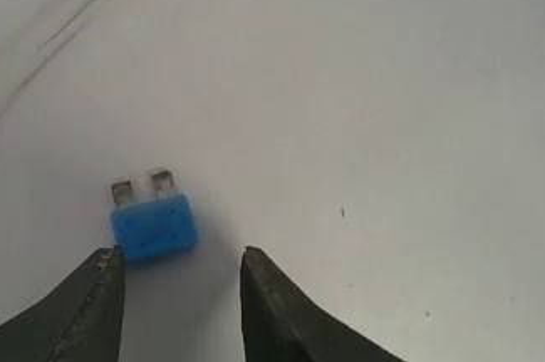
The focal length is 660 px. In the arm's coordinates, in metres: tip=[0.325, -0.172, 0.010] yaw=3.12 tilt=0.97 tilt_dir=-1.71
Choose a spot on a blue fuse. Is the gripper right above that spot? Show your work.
Blue fuse: pixel (156, 227)
Going straight down, the gripper lands at: (152, 257)
Gap right in the picture ≈ 0.001 m
Gap up in the picture ≈ 0.007 m
Picture right, in the arm's axes = (cos(yaw), sin(yaw)) = (cos(3.12), sin(3.12)) = (-1.000, 0.022)
Picture up, in the arm's axes = (-sin(yaw), cos(yaw)) = (-0.022, -1.000)
Move = gap right × picture right + gap up × picture up = 0.001 × (-1.000, 0.022) + 0.007 × (-0.022, -1.000) = (-0.001, -0.007) m
Goal = tip + move = (0.325, -0.172) + (-0.001, -0.007) = (0.324, -0.179) m
Length of the move = √((-0.001)² + (-0.007)²) = 0.007 m
Lined up (within 0.02 m)? 0.007 < 0.02, so yes
